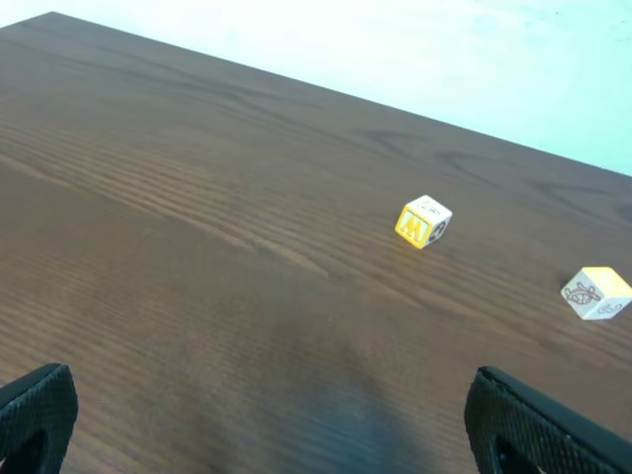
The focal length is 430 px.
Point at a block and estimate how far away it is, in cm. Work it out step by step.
Location: (597, 291)
Edges: (577, 274), (616, 313)
Span in pixels = sqrt((616 - 577)^2 + (313 - 274)^2) = 55 px
Real span: about 4.1 cm
Distance = focal length * real span / span in pixels = 430 * 4.1 / 55 = 32.1 cm
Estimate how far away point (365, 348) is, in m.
0.282
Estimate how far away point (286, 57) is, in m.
0.620
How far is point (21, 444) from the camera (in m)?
0.077
